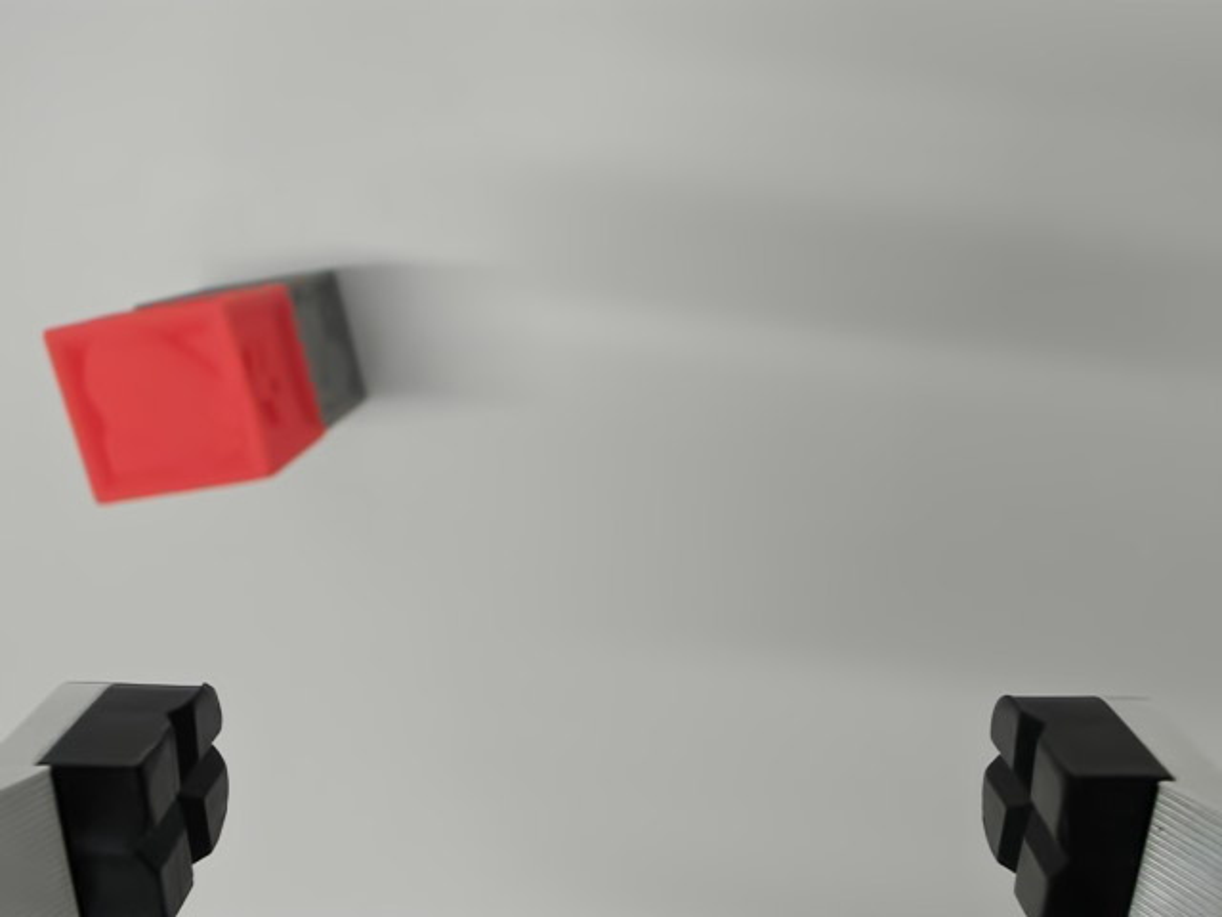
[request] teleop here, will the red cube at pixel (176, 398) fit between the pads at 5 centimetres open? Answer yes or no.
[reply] no
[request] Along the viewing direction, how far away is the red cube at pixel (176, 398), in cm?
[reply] 28.7 centimetres
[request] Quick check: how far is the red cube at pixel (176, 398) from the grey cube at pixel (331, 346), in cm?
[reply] 8.5 centimetres
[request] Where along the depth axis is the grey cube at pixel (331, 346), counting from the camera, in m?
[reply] 0.365 metres
